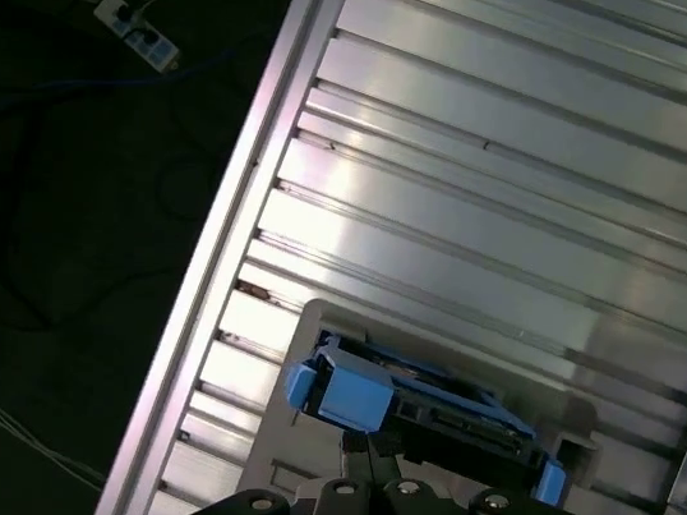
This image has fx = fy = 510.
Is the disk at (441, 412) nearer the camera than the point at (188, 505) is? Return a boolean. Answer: True
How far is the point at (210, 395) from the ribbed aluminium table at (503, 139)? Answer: Looks like 0.284 m.
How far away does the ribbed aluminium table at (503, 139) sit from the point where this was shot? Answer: Estimated at 0.366 m.
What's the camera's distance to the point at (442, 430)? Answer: It's 0.209 m away.
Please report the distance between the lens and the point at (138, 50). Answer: Close to 1.215 m.
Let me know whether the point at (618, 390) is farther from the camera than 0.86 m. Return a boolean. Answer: False
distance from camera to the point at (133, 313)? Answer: Looks like 1.208 m.
